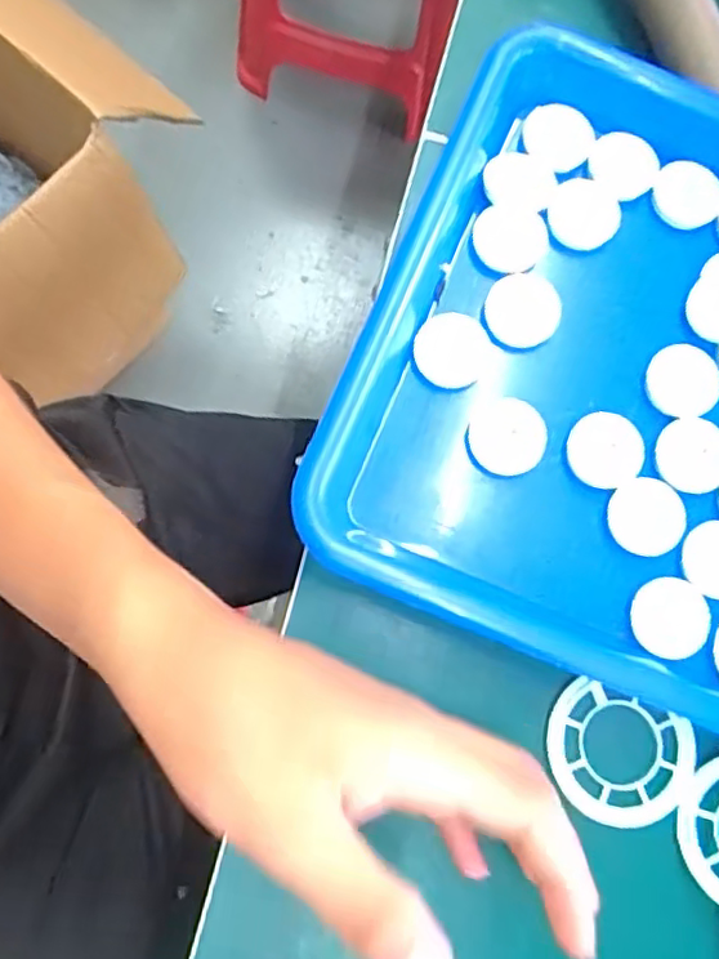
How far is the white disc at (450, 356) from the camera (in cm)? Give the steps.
Endpoints: (450, 312), (450, 390)
True size ≈ 3.3 cm
Apparent size = 390 - 312 = 78 px
Focal length ≈ 740 px
Distance from the camera = focal length · true size / apparent size = 740 · 3.3 / 78 = 31.3 cm
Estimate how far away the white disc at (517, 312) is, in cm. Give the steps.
Endpoints: (482, 313), (561, 313)
True size ≈ 3.4 cm
Apparent size = 561 - 482 = 79 px
Distance from the camera = focal length · true size / apparent size = 740 · 3.4 / 79 = 31.8 cm
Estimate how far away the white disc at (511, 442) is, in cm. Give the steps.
Endpoints: (465, 437), (547, 437)
True size ≈ 3.4 cm
Apparent size = 547 - 465 = 82 px
Distance from the camera = focal length · true size / apparent size = 740 · 3.4 / 82 = 30.7 cm
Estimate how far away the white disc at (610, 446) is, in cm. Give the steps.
Endpoints: (565, 451), (644, 450)
True size ≈ 3.3 cm
Apparent size = √((644 - 565)² + (451 - 450)²) = 79 px
Distance from the camera = focal length · true size / apparent size = 740 · 3.3 / 79 = 30.9 cm
